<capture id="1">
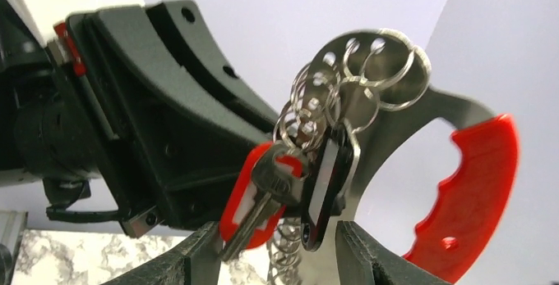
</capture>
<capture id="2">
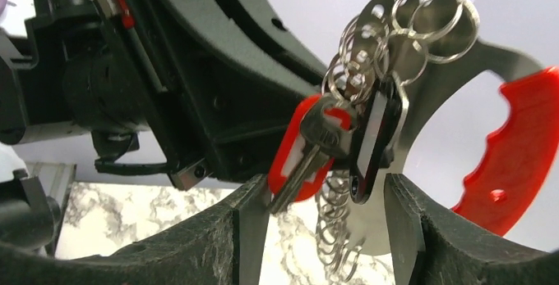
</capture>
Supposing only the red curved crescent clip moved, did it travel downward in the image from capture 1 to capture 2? no
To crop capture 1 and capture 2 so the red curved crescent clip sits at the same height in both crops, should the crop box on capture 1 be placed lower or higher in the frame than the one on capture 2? lower
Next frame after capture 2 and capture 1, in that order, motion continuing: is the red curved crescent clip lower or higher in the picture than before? lower
